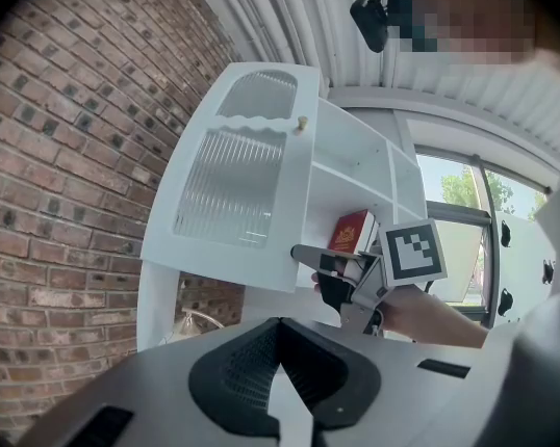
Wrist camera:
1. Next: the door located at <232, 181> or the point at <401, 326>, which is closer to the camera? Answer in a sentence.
I'd say the point at <401, 326>.
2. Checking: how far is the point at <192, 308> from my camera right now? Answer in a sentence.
The point at <192, 308> sits about 61.8 cm away.
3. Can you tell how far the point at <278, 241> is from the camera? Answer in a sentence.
The point at <278, 241> sits about 25.4 cm away.
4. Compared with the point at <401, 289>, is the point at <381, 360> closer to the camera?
yes
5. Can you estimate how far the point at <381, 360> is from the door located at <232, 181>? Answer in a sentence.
That's roughly 35.9 cm.
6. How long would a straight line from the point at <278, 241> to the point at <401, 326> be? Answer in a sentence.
I get 21.2 cm.
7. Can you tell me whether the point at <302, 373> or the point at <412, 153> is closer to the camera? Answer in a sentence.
Pretty sure it's the point at <302, 373>.
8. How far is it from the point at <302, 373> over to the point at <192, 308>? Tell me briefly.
Close to 75.9 cm.
